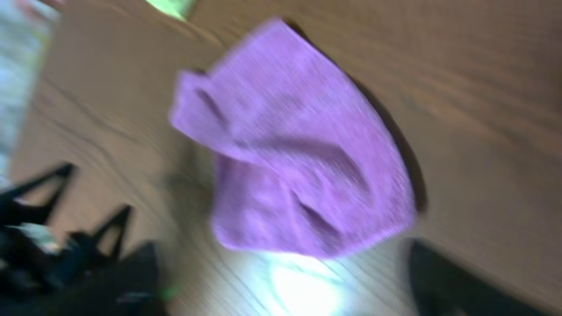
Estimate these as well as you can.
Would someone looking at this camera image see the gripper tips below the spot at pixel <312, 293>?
no
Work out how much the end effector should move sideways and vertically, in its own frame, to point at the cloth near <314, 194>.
37 millimetres right, then 91 millimetres down
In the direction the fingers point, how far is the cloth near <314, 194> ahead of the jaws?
188 millimetres
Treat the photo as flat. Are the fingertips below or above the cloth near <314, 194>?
below
